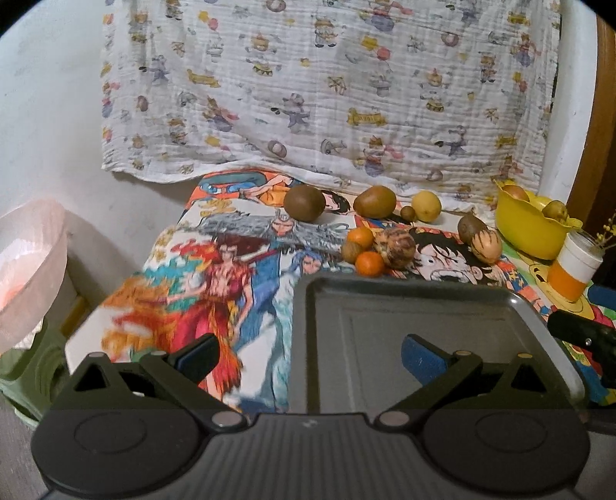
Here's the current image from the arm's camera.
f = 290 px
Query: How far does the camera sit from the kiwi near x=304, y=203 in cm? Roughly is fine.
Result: 41 cm.
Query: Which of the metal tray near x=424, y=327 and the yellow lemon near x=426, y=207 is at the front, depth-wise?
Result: The metal tray.
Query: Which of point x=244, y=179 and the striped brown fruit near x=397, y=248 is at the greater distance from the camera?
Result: Point x=244, y=179.
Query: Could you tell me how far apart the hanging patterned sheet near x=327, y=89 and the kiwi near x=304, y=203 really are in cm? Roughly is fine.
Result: 22 cm.
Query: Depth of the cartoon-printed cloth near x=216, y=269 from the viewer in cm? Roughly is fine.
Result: 29 cm.
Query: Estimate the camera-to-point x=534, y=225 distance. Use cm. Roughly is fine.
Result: 39 cm.
